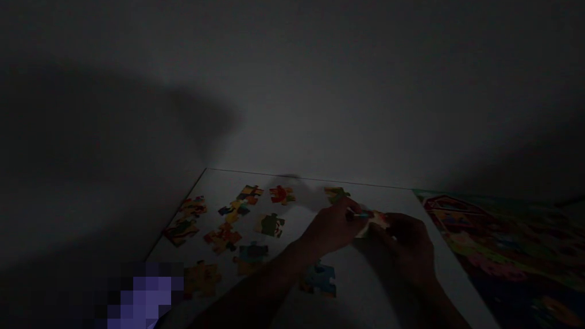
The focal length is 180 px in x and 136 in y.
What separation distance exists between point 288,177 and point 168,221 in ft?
1.07

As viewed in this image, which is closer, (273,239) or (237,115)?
(273,239)

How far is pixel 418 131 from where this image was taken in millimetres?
556

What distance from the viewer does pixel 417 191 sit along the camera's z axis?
55.9 cm

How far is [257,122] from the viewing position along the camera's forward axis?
0.47 meters

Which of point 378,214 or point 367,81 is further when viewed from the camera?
point 367,81

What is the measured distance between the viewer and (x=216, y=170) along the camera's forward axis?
0.50 meters

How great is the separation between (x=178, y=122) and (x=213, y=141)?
109 mm

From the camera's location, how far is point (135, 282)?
0.807 ft

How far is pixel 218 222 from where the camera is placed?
0.39m

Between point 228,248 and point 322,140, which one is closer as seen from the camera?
point 228,248

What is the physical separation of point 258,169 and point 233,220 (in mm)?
186

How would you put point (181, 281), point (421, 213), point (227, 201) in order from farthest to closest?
1. point (421, 213)
2. point (227, 201)
3. point (181, 281)

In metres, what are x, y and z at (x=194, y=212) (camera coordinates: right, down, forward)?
(-0.228, 0.149, 0.395)

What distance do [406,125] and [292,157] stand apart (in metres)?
0.34

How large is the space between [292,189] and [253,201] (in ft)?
0.36

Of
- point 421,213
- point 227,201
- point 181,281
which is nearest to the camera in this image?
point 181,281

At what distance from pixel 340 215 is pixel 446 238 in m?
0.29

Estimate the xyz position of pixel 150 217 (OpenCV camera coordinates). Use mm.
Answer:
(-318, 159, 365)

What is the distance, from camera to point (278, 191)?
478 mm

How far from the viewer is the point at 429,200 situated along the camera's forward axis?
534 mm

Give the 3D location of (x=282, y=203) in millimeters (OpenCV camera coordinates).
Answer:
(-28, 126, 449)

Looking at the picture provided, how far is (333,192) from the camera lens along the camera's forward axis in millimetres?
498
